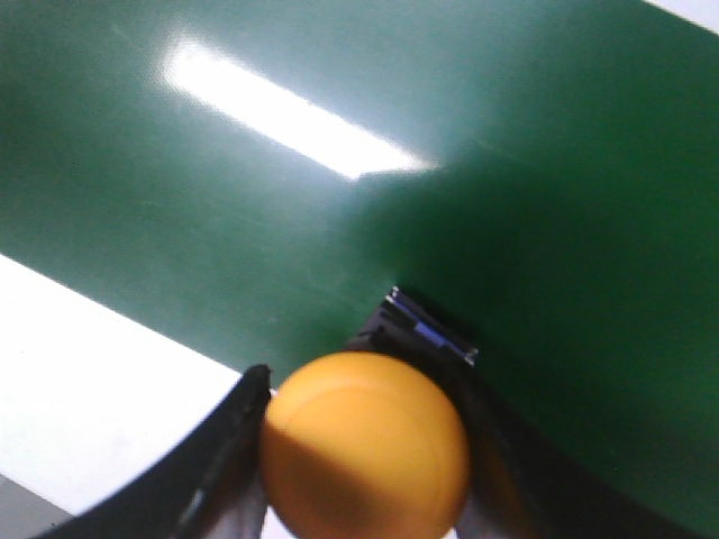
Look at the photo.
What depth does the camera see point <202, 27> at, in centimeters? 16.7 cm or so.
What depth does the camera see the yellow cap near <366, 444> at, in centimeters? 9.2 cm or so.
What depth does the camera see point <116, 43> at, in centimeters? 17.1 cm or so.
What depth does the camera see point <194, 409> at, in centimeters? 26.0 cm or so.
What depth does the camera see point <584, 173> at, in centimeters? 15.8 cm or so.
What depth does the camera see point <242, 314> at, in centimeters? 17.6 cm or so.
